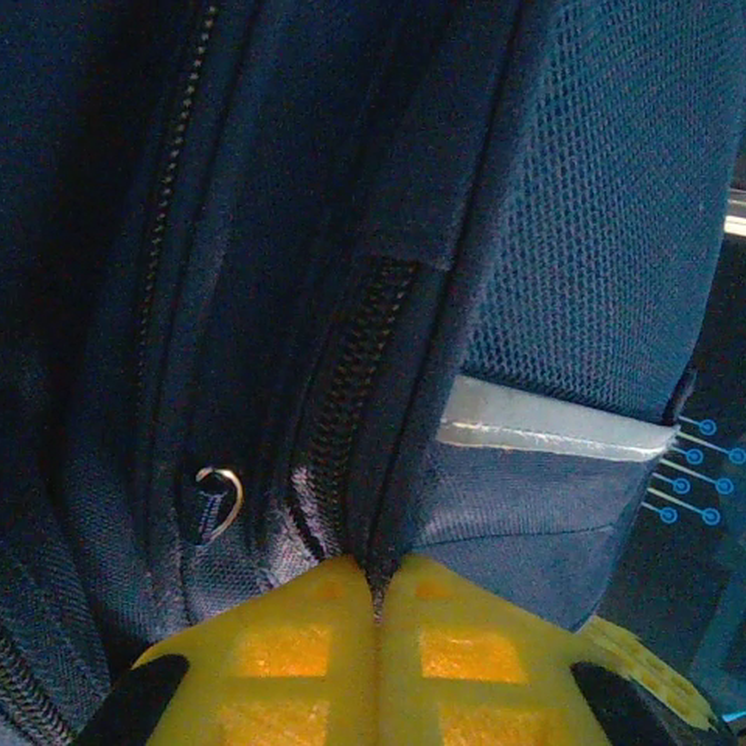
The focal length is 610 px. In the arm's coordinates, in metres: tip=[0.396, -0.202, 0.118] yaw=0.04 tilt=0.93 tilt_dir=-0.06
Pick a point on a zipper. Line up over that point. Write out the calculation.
Zipper: pixel (327, 454)
Where the gripper would land: (378, 594)
Offset right in the image ≈ 0.003 m
Offset up in the image ≈ 0.021 m
Image right, in the arm's axes = (cos(yaw), sin(yaw)) = (cos(0.04), sin(0.04)) = (0.999, 0.040)
Image up, in the arm's axes = (-sin(yaw), cos(yaw)) = (-0.040, 0.999)
Move = offset right · image right + offset up · image up = 0.003 · (0.999, 0.040) + 0.021 · (-0.040, 0.999) = (0.002, 0.021) m
Target = tip + move = (0.396, -0.202) + (0.002, 0.021) = (0.398, -0.181) m
Length of the move = √(0.002² + 0.021²) = 0.021 m
Lined up before the move (within 0.02 m)? 0.021 ≥ 0.02, so no
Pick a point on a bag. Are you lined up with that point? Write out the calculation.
Bag: pixel (482, 198)
Where the gripper would land: (378, 594)
Offset right in the image ≈ 0.020 m
Offset up in the image ≈ 0.056 m
Image right, in the arm's axes = (cos(yaw), sin(yaw)) = (cos(0.04), sin(0.04)) = (0.999, 0.040)
Image up, in the arm's axes = (-sin(yaw), cos(yaw)) = (-0.040, 0.999)
Move = offset right · image right + offset up · image up = 0.020 · (0.999, 0.040) + 0.056 · (-0.040, 0.999) = (0.018, 0.057) m
Target = tip + move = (0.396, -0.202) + (0.018, 0.057) = (0.414, -0.145) m
Length of the move = √(0.018² + 0.057²) = 0.060 m
Lined up (within 0.02 m)? 0.060 ≥ 0.02, so no
